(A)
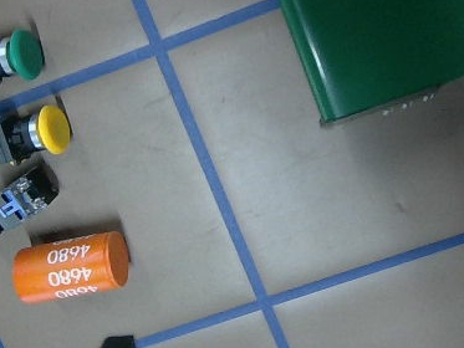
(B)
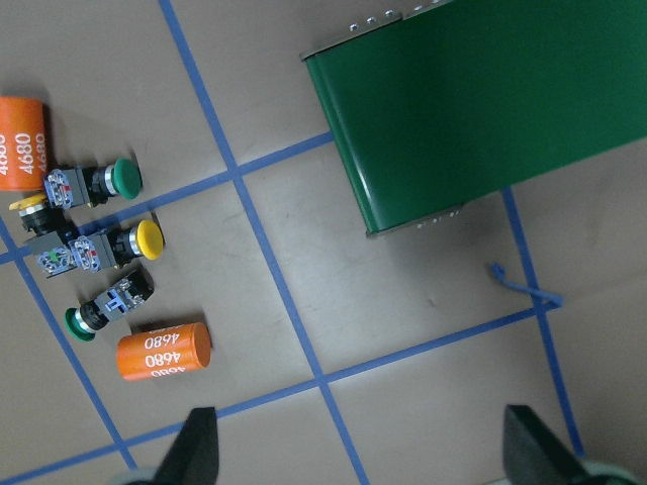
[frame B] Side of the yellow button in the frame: left.
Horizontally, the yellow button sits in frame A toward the left.
